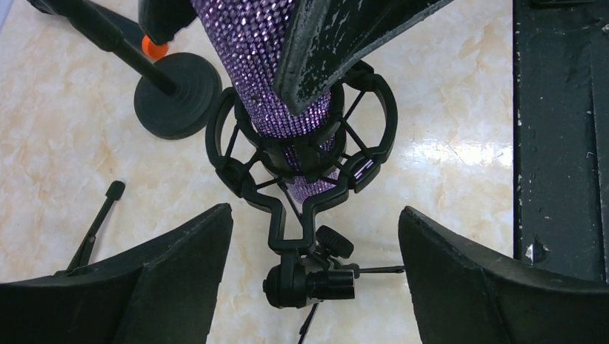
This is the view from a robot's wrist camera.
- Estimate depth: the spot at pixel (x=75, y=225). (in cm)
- Around 37.9 centimeters.
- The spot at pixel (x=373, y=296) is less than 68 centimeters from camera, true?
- Yes.
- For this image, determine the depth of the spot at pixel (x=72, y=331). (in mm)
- Around 56 millimeters.
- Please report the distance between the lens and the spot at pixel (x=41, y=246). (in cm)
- Around 38.2 centimeters.
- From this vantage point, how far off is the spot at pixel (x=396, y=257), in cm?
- Around 29.7 centimeters.
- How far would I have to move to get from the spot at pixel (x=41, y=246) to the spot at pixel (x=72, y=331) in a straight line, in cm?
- Around 42.7 centimeters.
